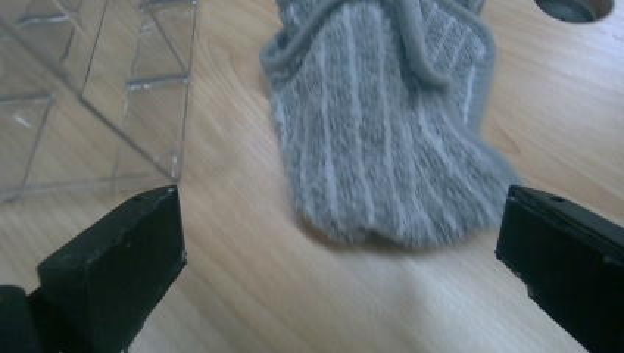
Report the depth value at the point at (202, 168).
Approx. 18.8 cm
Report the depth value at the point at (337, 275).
Approx. 15.7 cm
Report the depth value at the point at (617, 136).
Approx. 17.6 cm
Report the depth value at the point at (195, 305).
Approx. 15.6 cm
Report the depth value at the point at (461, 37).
Approx. 20.8 cm
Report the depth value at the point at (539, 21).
Approx. 21.4 cm
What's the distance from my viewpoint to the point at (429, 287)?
Approx. 15.2 cm
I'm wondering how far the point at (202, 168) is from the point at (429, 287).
Approx. 13.8 cm
